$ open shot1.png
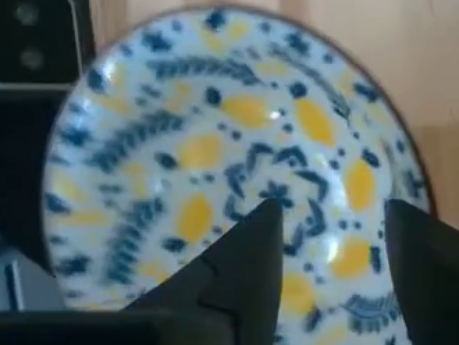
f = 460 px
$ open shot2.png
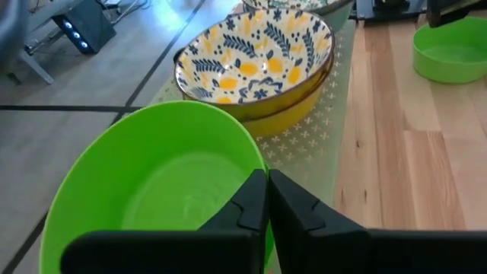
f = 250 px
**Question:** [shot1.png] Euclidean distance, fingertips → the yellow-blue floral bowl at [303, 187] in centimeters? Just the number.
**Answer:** 4.4

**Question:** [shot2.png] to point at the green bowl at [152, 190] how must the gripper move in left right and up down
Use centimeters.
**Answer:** 6.9 left, then 2.8 down

